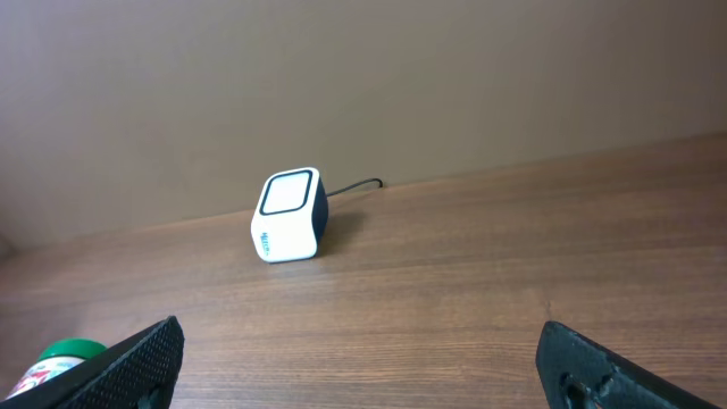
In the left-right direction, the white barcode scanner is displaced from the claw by 4 in to the left.
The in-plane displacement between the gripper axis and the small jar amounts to 11 in to the left and 8 in down.
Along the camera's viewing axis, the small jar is 13 in out.
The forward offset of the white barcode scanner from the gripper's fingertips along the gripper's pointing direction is 15 in.
